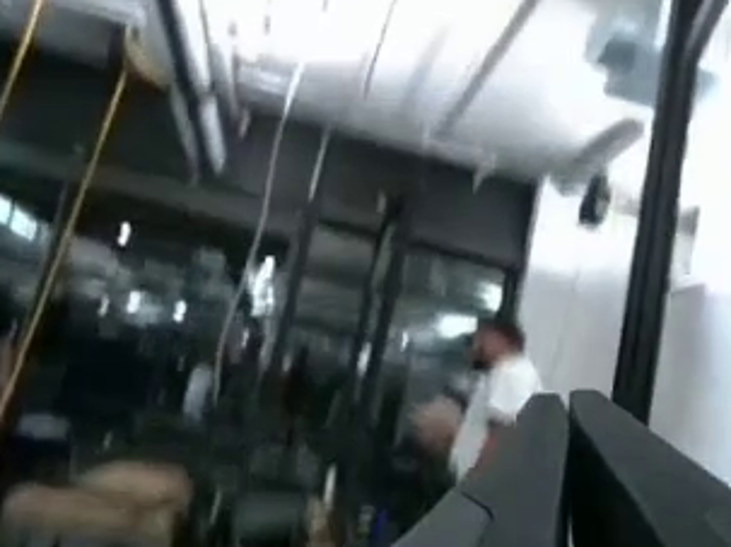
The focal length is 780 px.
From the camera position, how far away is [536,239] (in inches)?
174.70

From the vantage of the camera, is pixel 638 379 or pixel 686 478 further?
pixel 638 379

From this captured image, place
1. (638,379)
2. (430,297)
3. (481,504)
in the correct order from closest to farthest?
(481,504), (638,379), (430,297)

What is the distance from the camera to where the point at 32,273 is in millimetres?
4416

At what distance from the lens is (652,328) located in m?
0.820

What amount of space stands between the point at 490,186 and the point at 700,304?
4.786 feet

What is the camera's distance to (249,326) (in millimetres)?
4316

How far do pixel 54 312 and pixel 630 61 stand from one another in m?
3.152

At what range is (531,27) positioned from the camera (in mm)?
3327

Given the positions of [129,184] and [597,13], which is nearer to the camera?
[597,13]

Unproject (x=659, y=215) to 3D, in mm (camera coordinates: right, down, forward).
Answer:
(327, -65, 830)

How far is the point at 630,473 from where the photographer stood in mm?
74

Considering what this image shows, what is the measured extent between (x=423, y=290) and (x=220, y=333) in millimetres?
1109

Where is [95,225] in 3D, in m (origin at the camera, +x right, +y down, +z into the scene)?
(-1.406, -0.253, 4.473)

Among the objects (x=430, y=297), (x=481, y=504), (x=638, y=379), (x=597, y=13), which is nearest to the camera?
(x=481, y=504)

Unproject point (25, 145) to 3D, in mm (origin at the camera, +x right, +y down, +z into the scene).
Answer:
(-1781, -680, 4555)

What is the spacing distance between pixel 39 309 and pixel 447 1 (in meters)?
2.636

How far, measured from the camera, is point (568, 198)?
14.677 ft

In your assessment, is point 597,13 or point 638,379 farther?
point 597,13

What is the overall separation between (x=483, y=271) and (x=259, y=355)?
4.326 feet

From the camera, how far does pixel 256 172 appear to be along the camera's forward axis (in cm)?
458.6

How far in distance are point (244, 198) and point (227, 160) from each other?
249 mm

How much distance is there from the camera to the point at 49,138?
4565 mm
